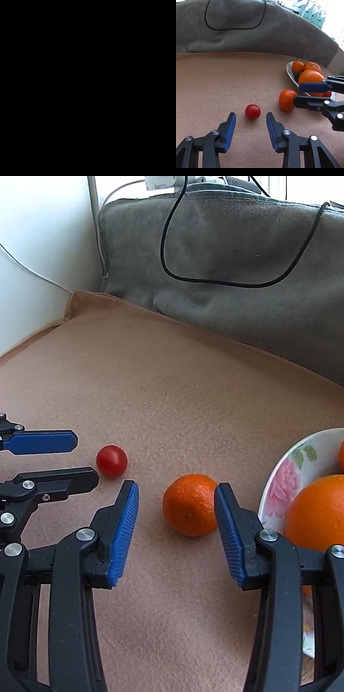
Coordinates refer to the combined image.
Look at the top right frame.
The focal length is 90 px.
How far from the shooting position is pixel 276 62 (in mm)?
300

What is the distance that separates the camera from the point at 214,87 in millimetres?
168

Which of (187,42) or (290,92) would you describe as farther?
(187,42)

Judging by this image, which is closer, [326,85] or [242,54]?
[326,85]

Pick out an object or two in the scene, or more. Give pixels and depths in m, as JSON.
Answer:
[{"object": "soft blanket", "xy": [192, 88], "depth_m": 0.150}, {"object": "tomato", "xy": [252, 114], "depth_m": 0.133}]

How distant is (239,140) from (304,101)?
10.7 centimetres

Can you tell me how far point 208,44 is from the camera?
225 millimetres

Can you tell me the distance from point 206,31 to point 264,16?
0.170 m

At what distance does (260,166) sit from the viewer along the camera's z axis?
0.088m

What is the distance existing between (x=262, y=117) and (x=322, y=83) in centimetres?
12.0

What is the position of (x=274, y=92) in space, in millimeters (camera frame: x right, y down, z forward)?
(31, 19, 200)

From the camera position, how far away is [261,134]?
5.00 inches

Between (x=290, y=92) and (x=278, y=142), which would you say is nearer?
(x=278, y=142)

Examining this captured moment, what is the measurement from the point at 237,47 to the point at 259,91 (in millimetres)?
150

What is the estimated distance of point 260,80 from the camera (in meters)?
0.218

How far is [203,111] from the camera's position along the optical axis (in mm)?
127

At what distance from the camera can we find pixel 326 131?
0.486ft

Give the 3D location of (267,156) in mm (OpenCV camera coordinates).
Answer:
(13, 100, 102)
